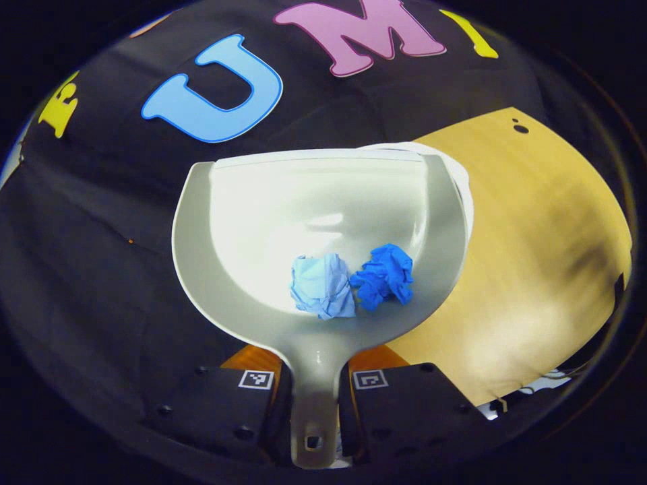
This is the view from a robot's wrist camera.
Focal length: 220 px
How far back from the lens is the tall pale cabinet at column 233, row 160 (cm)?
No tall pale cabinet in this image.
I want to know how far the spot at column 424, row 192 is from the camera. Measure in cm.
Approx. 13.9 cm.
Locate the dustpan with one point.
column 259, row 269
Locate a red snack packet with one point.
Red snack packet not visible.
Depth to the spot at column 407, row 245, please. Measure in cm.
Approx. 14.3 cm.
